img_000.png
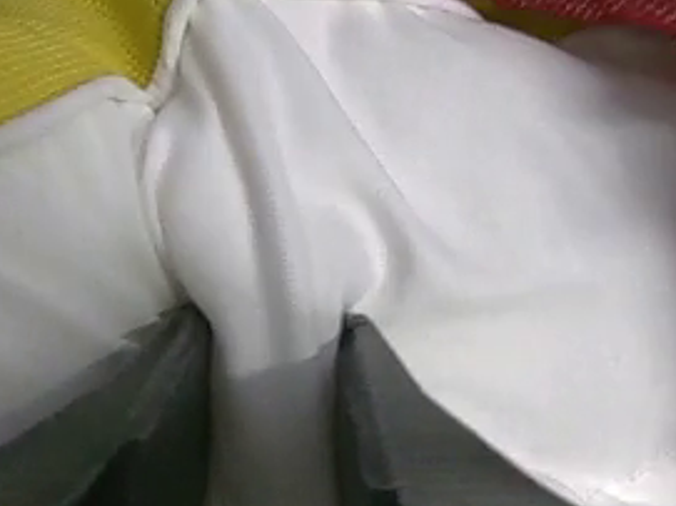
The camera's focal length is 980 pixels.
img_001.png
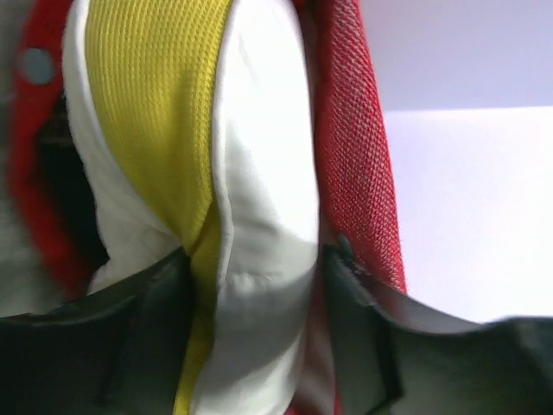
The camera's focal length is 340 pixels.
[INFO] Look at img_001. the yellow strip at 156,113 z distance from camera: 4 in
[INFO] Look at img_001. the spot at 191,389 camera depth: 5 in
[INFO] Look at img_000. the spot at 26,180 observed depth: 5 in
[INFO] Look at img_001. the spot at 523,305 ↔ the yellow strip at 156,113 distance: 37 in
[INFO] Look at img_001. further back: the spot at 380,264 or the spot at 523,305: The spot at 523,305
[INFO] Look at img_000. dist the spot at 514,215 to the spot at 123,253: 3 in
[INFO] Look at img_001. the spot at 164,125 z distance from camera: 4 in
